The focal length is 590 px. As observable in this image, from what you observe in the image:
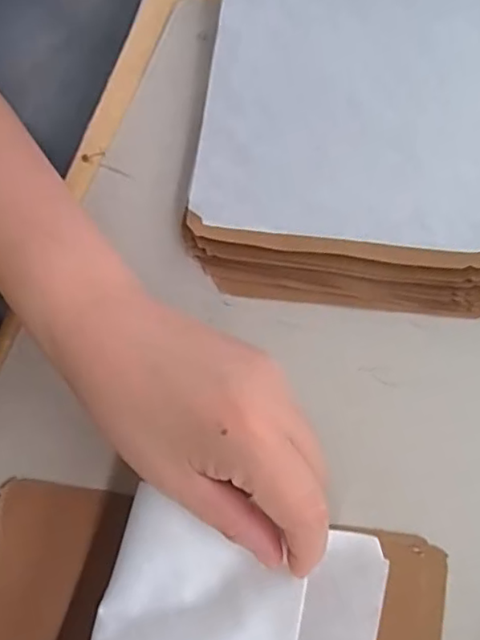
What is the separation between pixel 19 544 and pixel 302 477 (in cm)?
15.7

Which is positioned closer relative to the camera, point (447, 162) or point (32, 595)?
point (32, 595)

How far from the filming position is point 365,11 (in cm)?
33.3

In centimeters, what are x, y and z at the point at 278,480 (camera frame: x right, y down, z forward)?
(1.4, 5.9, 21.0)

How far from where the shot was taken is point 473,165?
318 millimetres

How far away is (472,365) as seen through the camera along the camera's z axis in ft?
1.02

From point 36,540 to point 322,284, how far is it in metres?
0.19

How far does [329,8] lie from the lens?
33.1 centimetres

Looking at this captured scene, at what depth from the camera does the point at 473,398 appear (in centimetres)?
31.1

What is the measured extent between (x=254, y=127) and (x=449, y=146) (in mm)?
106

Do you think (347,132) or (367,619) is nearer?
(367,619)

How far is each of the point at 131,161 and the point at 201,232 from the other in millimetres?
64

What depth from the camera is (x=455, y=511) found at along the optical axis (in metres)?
0.30

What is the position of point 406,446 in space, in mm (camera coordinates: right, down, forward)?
(91, 70, 315)

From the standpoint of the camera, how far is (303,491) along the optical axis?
8.38 inches

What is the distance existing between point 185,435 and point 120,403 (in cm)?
2.9

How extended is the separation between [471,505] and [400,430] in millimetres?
54

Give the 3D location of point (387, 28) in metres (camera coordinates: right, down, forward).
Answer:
(0.081, -0.157, 0.333)

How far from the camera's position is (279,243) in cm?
30.7

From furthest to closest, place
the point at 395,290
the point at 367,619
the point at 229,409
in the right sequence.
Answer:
the point at 395,290, the point at 367,619, the point at 229,409

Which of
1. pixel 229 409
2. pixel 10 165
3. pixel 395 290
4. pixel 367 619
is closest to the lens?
pixel 229 409

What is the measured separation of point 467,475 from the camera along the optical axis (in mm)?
308

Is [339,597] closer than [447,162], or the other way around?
[339,597]
